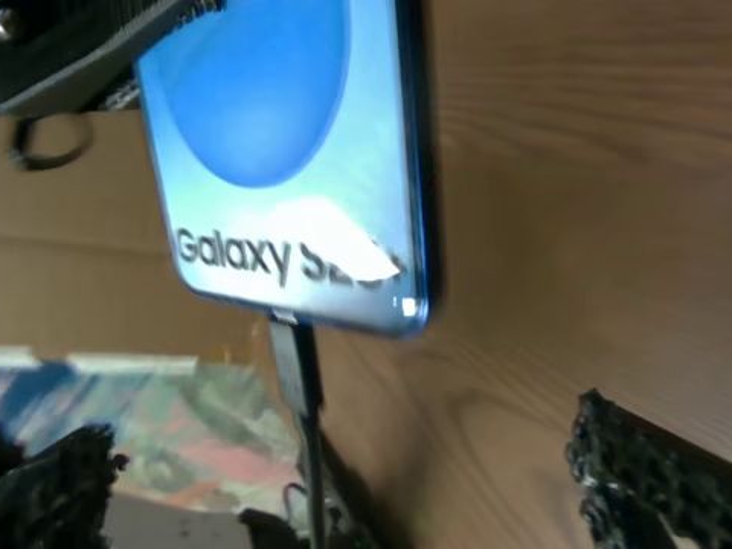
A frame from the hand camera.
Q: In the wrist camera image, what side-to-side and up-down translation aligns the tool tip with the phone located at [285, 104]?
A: The move is 0.2 in to the left and 2.4 in up.
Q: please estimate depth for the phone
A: It's about 3.5 in away.
